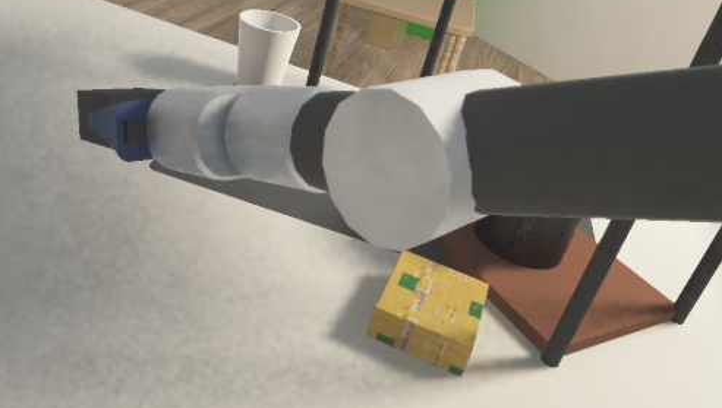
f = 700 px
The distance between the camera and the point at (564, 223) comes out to 23.6 inches.
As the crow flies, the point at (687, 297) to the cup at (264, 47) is 19.0 inches.
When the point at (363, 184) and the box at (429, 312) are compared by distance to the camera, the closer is the point at (363, 184).
